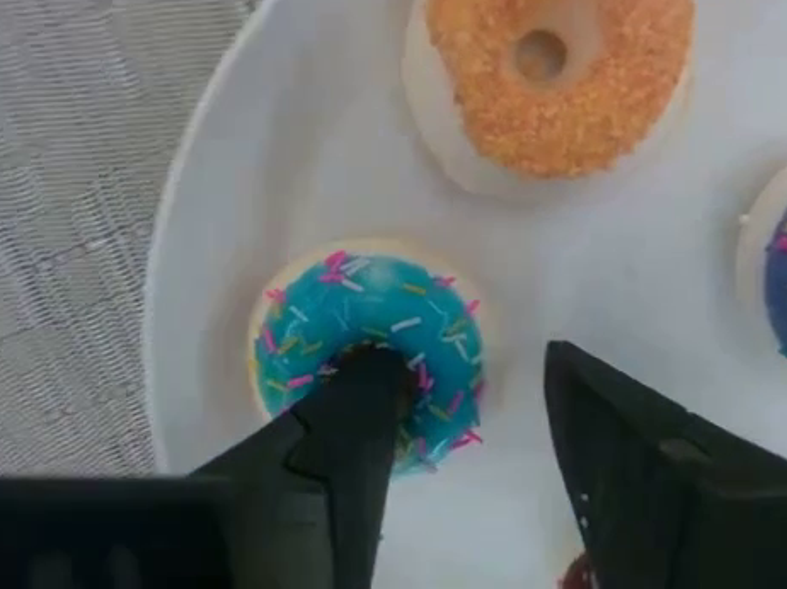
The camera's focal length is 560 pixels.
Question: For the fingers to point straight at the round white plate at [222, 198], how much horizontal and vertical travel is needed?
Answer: 4.7 cm to the left and 3.5 cm up in the gripper's own frame.

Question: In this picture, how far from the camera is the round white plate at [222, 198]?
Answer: Estimated at 9.9 cm.

